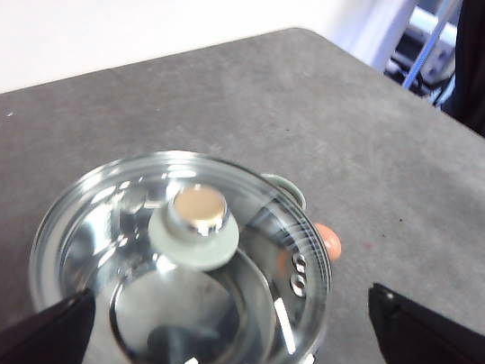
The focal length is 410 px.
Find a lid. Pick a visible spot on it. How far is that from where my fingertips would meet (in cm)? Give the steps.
Where the fingertips would meet: at (232, 299), depth ~ 13.3 cm
Lid: at (204, 266), depth ~ 29.8 cm
Forward = object depth - fingertip depth = 29.8 - 13.3 = 16.5 cm
Right of the fingertips ~ -2.0 cm
Down from the fingertips ~ 0.9 cm
Distance = sqrt(forward**2 + right**2 + down**2) = sqrt(16.5**2 + (-2.0)**2 + 0.9**2) = 16.6 cm
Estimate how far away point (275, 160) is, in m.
0.66
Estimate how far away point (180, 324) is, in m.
0.41
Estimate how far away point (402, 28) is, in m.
1.49
